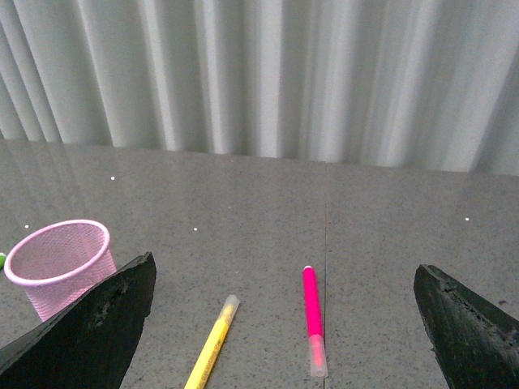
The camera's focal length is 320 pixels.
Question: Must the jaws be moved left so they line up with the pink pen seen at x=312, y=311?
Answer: no

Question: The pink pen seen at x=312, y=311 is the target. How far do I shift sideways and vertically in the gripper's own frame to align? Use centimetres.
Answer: It's 4.8 centimetres to the right and 20.9 centimetres down in the gripper's frame.

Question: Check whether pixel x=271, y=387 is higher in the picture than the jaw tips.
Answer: No.

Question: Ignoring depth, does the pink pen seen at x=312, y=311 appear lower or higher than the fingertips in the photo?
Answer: The pink pen seen at x=312, y=311 is lower in the photo.

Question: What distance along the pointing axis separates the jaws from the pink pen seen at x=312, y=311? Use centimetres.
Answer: Looks like 16.3 centimetres.

